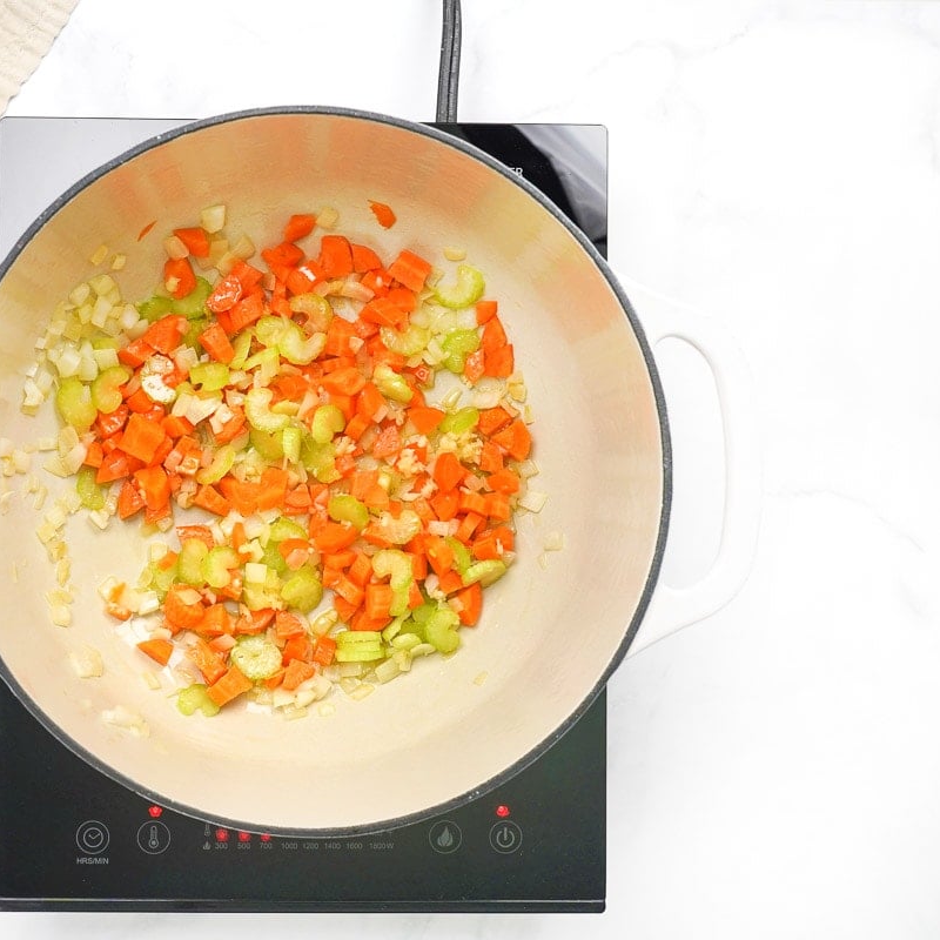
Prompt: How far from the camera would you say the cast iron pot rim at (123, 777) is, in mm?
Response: Roughly 558 mm.

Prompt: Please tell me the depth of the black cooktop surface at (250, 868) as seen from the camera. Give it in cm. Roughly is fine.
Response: Around 64 cm.

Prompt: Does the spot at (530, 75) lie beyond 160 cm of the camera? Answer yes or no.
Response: no

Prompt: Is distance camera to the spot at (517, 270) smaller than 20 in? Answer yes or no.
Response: no

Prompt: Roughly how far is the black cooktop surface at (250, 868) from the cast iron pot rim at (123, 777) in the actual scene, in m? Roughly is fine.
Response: approx 0.11 m

